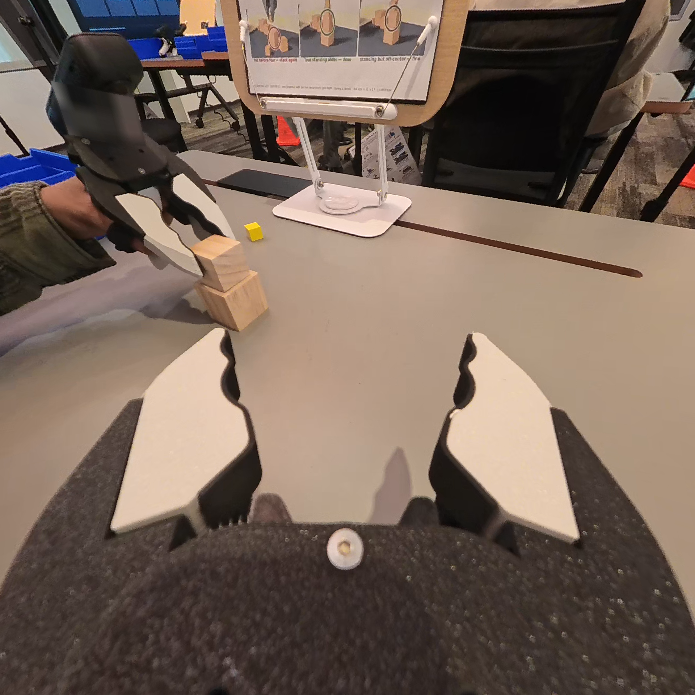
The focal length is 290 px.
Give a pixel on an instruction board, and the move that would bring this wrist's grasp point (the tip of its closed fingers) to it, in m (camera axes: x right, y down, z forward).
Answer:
(338, 52), offset (-0.011, -0.362, 0.224)

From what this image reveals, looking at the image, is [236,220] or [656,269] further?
[236,220]

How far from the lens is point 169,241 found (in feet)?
0.902

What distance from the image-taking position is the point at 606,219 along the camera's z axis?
1.552 feet

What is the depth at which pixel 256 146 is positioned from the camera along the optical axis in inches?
95.87

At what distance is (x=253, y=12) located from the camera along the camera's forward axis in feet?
1.278

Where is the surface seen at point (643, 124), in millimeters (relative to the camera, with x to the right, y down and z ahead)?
(3278, -2465, 3226)

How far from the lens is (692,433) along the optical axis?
9.25 inches

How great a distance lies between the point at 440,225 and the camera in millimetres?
486

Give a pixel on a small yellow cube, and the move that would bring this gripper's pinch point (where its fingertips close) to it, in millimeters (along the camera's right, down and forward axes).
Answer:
[253,231], offset (-150, -176, 323)

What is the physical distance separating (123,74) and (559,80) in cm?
106.1

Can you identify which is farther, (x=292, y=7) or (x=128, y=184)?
(x=292, y=7)

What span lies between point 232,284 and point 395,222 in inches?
12.50

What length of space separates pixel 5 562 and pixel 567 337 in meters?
0.504

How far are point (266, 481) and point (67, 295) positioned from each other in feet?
1.334

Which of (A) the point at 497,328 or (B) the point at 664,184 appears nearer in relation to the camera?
(A) the point at 497,328

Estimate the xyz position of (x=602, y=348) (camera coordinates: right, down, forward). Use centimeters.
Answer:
(26.1, 0.1, 29.8)

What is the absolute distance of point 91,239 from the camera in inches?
12.48

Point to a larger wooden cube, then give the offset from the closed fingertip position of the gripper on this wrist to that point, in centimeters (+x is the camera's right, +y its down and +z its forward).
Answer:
[235, 300], offset (-12.1, -4.1, 16.9)

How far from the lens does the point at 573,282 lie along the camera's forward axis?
1.214 ft
